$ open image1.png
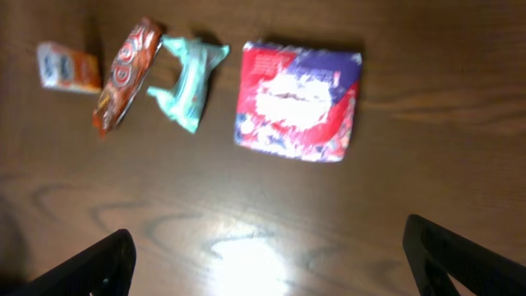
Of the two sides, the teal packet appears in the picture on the left.
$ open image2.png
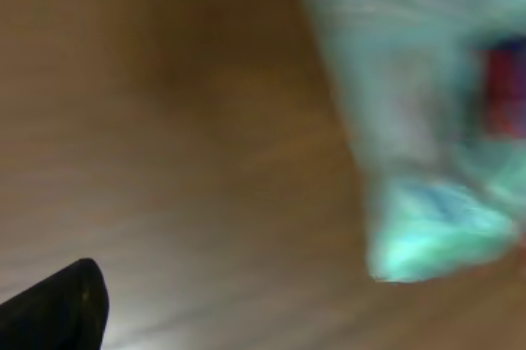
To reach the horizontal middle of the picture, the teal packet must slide left.
